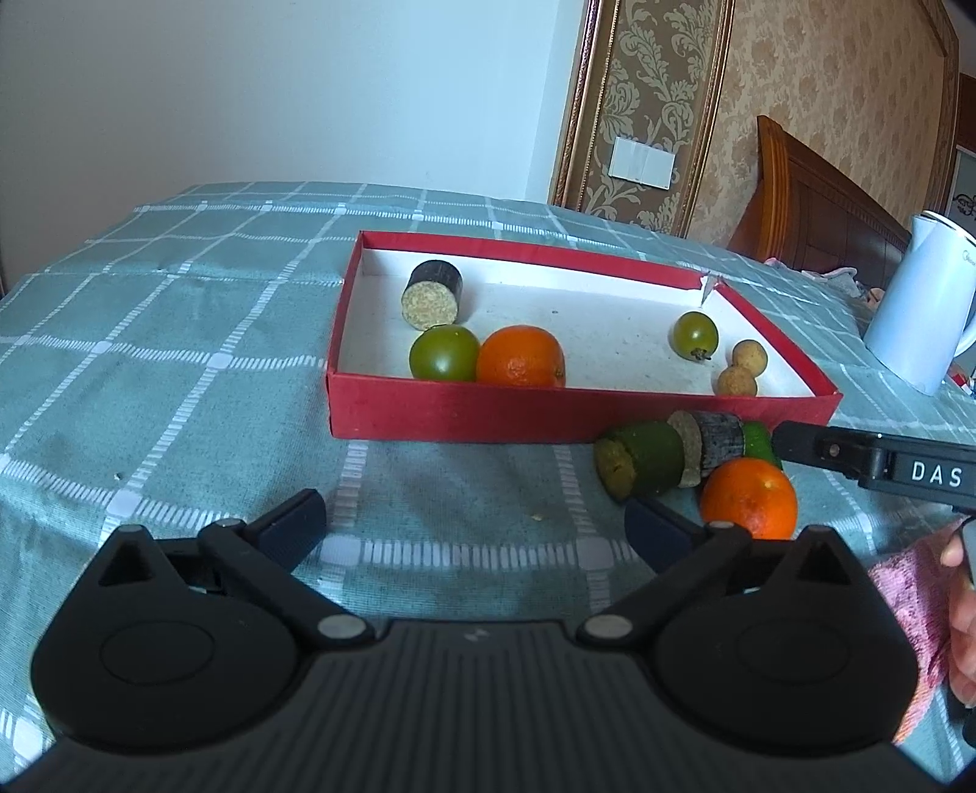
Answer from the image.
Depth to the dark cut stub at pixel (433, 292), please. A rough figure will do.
25 cm from the camera.
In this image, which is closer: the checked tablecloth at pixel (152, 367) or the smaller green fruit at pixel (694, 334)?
That's the checked tablecloth.
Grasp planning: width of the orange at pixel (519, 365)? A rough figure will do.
Approximately 4 cm.
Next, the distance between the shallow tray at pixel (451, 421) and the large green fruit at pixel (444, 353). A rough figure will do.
Roughly 3 cm in a straight line.
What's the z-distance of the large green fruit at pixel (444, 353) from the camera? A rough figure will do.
I'd estimate 20 cm.
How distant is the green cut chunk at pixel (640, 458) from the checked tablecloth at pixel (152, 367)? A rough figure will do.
About 25 cm, straight-line.
